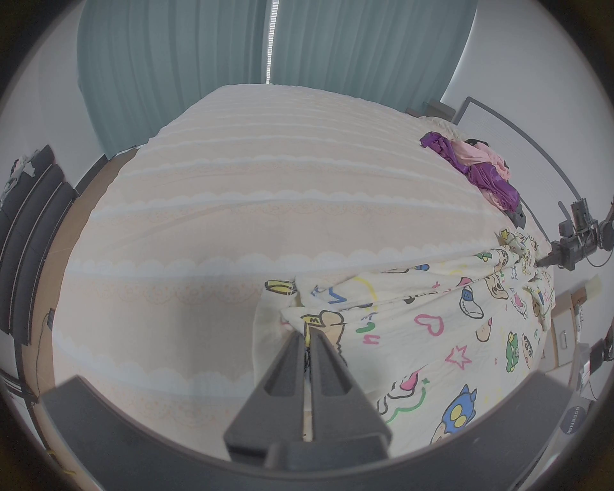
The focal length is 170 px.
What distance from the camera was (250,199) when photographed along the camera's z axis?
0.15 metres

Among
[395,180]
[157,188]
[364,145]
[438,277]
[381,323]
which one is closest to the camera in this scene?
[381,323]

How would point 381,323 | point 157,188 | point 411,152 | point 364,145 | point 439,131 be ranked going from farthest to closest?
point 439,131
point 411,152
point 364,145
point 157,188
point 381,323

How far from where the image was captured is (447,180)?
0.952ft

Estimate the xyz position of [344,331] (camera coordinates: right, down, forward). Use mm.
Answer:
(22, 49, 87)

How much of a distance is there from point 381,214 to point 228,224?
6.13 inches

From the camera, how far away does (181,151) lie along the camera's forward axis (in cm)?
19.8

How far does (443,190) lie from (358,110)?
20.16 inches

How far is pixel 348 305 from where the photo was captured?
0.325 ft

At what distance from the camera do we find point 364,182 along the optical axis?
0.20 m

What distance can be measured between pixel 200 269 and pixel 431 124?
68.45 inches

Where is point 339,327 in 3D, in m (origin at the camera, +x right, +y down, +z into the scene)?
(0.019, 0.047, 0.088)

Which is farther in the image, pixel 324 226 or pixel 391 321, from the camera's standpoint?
pixel 324 226

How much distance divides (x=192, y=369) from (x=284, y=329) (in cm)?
6.3

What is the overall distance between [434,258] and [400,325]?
0.10 metres

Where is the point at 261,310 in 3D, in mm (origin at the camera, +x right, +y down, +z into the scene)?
(-28, 40, 96)

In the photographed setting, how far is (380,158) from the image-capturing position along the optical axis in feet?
0.86

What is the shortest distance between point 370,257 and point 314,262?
0.165 feet

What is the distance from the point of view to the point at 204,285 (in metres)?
0.10

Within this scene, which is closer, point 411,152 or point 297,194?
point 297,194

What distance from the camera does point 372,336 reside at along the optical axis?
9.0 centimetres

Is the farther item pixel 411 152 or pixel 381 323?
pixel 411 152

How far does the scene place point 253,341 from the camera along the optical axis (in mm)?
87
